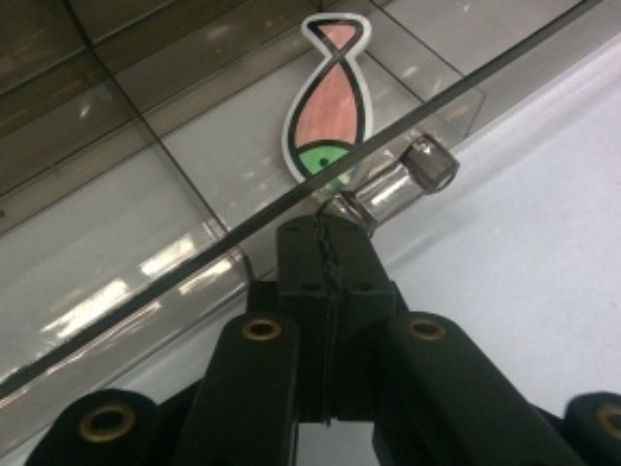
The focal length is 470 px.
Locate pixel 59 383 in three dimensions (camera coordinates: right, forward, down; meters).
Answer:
(-0.048, 0.085, 0.029)

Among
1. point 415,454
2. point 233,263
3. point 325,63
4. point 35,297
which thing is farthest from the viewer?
point 325,63

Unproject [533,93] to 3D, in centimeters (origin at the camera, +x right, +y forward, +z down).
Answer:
(6.6, 14.4, -4.1)

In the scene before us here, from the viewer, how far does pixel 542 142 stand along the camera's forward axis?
0.136 m

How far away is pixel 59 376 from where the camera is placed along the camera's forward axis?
8.4 cm

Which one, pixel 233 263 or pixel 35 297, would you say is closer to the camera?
pixel 233 263

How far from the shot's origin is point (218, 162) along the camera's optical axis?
0.135 metres

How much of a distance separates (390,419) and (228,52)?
4.87 inches

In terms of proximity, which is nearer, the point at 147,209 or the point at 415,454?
the point at 415,454

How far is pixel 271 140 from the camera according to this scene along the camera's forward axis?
0.134 m

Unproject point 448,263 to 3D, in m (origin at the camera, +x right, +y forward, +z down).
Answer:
(0.034, 0.120, 0.008)

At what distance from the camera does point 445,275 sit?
0.119 metres

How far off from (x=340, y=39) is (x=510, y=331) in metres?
0.095

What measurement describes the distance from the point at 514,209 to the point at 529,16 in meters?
0.074

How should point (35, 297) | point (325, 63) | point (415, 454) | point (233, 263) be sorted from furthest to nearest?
point (325, 63)
point (35, 297)
point (233, 263)
point (415, 454)

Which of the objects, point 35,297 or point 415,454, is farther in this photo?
point 35,297

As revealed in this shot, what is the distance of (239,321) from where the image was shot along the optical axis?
7.2 cm

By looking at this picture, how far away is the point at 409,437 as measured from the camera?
6.6cm

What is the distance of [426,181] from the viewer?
0.100 m

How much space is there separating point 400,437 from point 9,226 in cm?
11.8

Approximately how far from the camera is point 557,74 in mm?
145

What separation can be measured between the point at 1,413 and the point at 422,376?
7.5 cm

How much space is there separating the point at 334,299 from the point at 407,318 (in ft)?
0.038
